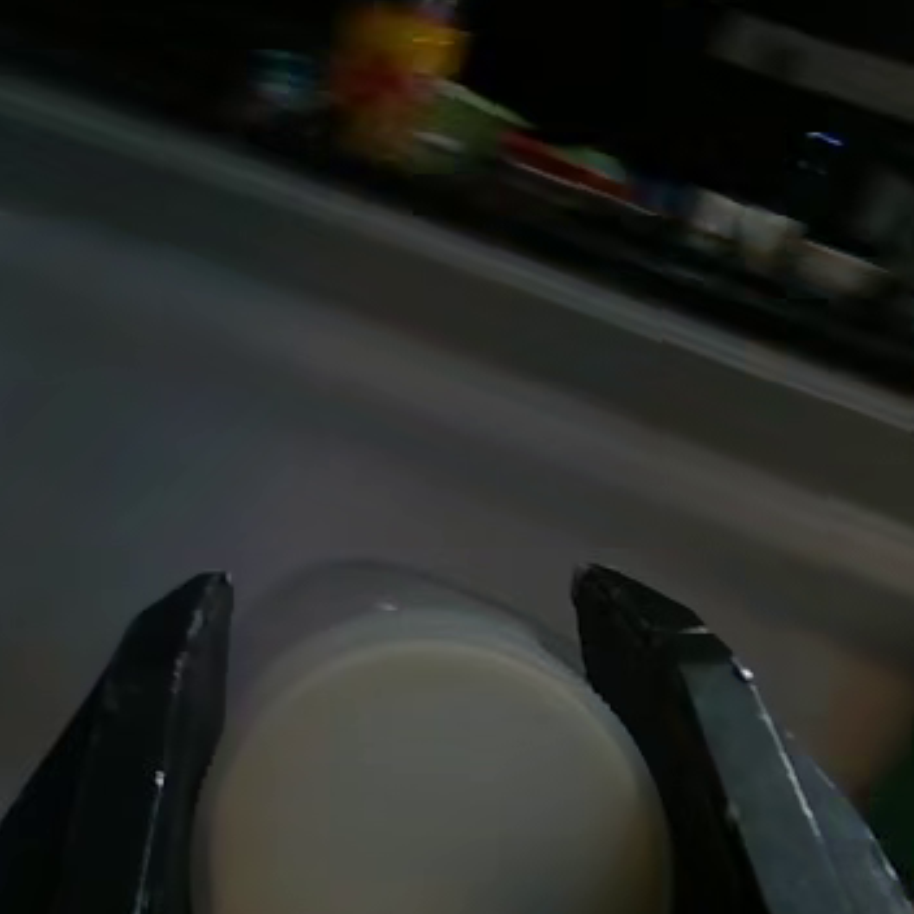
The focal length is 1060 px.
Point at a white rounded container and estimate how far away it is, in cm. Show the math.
Pixel: (437, 845)
Edge pixels: (200, 806), (666, 900)
Span in the image = √((666 − 200)² + (900 − 806)²) = 475 px
Real span ≈ 3.4 cm
Distance = focal length × real span ÷ span in the image = 1060 × 3.4 ÷ 475 = 7.6 cm
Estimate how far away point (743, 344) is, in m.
0.251
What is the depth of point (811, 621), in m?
0.271
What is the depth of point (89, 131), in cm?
25.4
